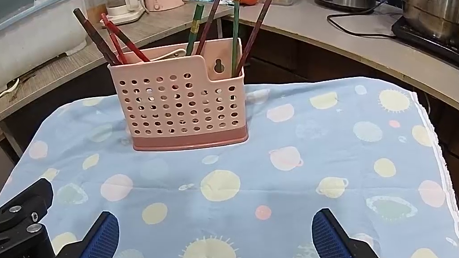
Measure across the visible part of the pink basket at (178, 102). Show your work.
Real size ≈ 18.1 cm
Edges: (121, 106), (243, 88)
Apparent size = sqrt((243 - 121)^2 + (106 - 88)^2) = 123 px
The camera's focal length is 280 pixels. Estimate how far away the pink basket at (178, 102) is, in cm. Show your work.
Distance = focal length * real size / apparent size = 280 * 18.1 / 123 = 41.2 cm
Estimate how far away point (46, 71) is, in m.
0.632
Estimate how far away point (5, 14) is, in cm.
63.2
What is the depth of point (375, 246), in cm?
26.6
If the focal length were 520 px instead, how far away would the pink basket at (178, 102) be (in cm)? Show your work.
Distance = focal length * real size / apparent size = 520 * 18.1 / 123 = 76.5 cm
